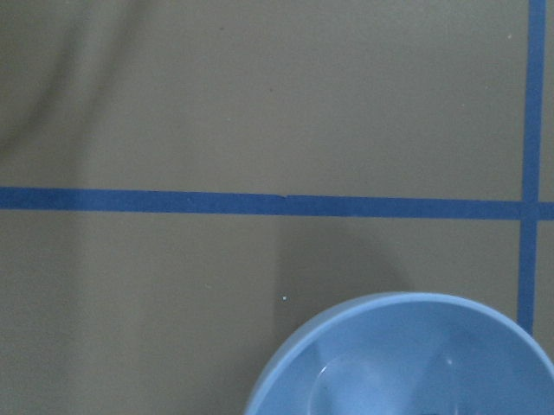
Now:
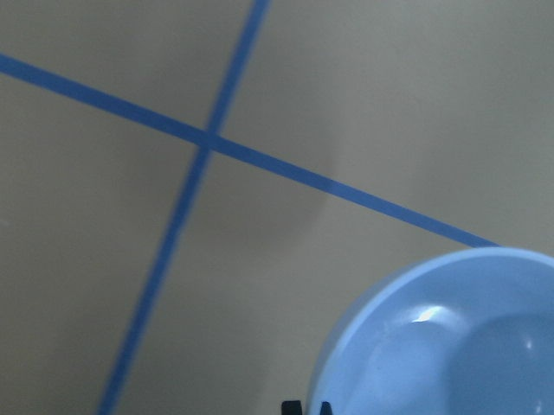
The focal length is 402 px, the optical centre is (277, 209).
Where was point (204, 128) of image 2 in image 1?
[521, 198]
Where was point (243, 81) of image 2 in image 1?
[545, 130]
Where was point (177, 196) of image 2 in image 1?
[515, 286]
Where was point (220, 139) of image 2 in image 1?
[540, 204]
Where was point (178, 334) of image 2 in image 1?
out of view
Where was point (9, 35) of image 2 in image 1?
[310, 174]
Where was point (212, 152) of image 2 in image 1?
[538, 223]
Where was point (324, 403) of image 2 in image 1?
out of view
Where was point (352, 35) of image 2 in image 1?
out of view
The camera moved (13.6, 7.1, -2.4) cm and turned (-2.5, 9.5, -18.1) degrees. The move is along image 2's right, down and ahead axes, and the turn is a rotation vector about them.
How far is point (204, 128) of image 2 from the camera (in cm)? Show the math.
In image 1: (521, 198)
Lens distortion: small
Corrected for the turn = (521, 198) rotated by (2.5, -9.5, 18.1) degrees = (433, 243)
Shift in x = 433 - 204 = 229 px
Pixels from centre = 433 - 277 = 156 px
Depth = (focal length * move right - pixels from centre * move ahead) / shift = (402 * 13.6 - 156 * (-2.4)) / 229 = (5467.2 - (-374.4)) / 229 = 5841.6 / 229 = 25.5 cm
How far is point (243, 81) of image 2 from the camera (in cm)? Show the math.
In image 1: (545, 130)
Lens distortion: small
Corrected for the turn = (545, 130) rotated by (2.5, -9.5, 18.1) degrees = (472, 190)
Shift in x = 472 - 243 = 229 px
Pixels from centre = 472 - 277 = 195 px
Depth = (focal length * move right - pixels from centre * move ahead) / shift = (402 * 13.6 - 195 * (-2.4)) / 229 = (5467.2 - (-468)) / 229 = 5935.2 / 229 = 25.9 cm
